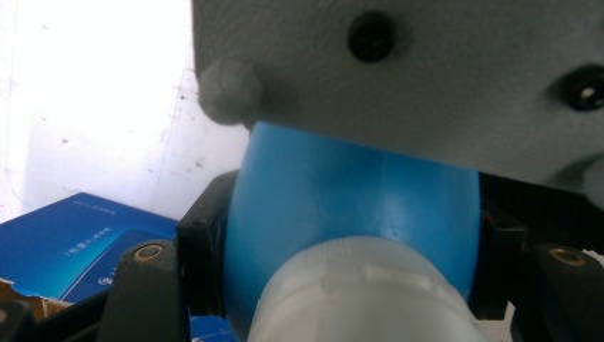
How much depth separates the pale cap at [356, 292] from pixel [215, 156]? Roughly is fine.
305 mm
What's the length of the vector from the pale cap at [356, 292] to pixel [197, 251]? Roughly is fine.
44 mm
Depth estimate for pixel [561, 93], please. Roughly is fine.
43 mm
Looking at this photo, what's the depth of pixel [369, 34]? Roughly is fine.
41 mm
Which has more distance from the camera: pixel [289, 151] or pixel [104, 133]?
Pixel [104, 133]
